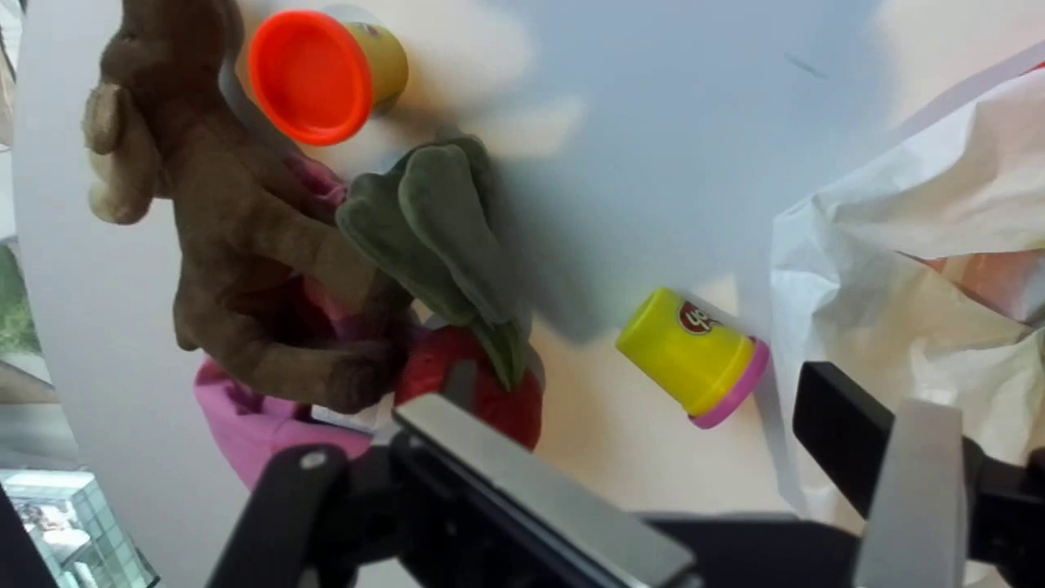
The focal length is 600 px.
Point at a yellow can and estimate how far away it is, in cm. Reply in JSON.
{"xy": [681, 355], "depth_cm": 26.9}
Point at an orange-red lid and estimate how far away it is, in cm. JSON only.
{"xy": [311, 77], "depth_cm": 24.3}
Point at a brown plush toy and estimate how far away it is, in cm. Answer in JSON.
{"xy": [237, 203], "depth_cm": 26.6}
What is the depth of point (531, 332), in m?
0.33
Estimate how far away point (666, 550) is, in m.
0.07
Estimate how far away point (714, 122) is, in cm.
25.8
